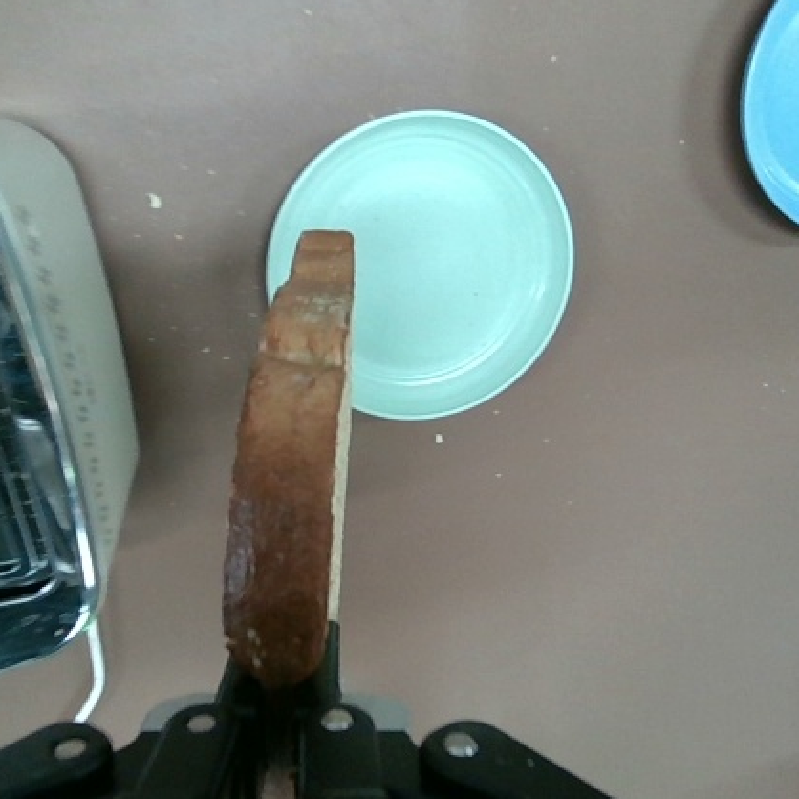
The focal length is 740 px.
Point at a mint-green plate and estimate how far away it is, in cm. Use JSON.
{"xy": [455, 216], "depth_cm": 47.9}
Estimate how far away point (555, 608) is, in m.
0.607
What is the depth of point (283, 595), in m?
0.121
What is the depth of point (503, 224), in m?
0.483
